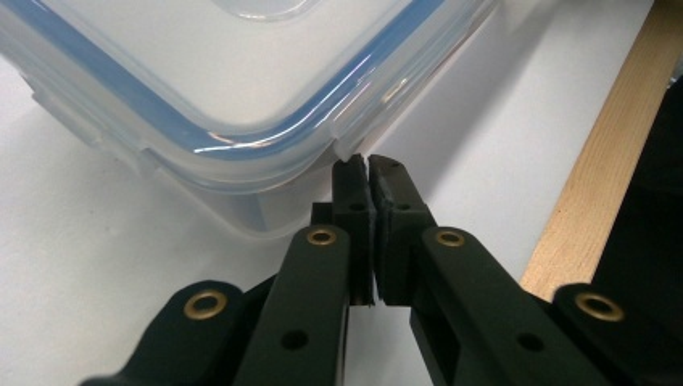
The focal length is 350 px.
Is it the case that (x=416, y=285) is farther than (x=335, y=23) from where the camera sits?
No

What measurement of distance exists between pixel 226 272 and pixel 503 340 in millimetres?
86

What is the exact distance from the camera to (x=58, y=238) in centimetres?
11.0

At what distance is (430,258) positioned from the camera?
0.070 meters

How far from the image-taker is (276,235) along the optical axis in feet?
0.389

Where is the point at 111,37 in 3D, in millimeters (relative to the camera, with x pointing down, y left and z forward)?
(-65, 96, 144)

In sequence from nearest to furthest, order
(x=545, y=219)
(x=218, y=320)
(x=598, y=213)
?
(x=218, y=320), (x=545, y=219), (x=598, y=213)

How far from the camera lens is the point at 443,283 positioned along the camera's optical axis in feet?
0.209

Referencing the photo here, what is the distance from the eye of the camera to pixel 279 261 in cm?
11.5

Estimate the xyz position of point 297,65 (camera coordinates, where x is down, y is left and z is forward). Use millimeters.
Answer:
(-55, 19, 150)

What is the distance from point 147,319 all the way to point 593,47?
0.226 meters

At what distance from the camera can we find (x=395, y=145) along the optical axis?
13.8 cm

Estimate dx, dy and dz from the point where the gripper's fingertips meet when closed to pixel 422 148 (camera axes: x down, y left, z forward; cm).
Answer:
(-2.0, -2.2, 2.7)

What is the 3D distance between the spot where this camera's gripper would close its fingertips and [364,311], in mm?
36

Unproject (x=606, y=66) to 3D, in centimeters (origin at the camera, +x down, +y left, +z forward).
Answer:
(-6.2, -12.9, 16.9)

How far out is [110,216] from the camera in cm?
11.5

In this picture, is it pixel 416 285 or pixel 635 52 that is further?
pixel 635 52

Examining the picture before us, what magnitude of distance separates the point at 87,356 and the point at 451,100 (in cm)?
15.6

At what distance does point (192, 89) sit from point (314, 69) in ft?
0.166

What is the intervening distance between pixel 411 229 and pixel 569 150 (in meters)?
0.107

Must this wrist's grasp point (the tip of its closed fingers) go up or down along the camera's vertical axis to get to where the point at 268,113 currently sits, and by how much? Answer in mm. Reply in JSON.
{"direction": "up", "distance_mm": 34}

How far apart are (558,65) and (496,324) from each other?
0.160 m

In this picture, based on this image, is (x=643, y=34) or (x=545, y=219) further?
(x=643, y=34)

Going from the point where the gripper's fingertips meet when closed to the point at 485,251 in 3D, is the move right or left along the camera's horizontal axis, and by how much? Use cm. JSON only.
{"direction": "right", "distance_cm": 1.9}

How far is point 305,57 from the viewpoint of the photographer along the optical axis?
0.152 m

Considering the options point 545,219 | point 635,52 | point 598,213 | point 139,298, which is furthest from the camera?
point 635,52

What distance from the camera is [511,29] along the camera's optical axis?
0.171 m
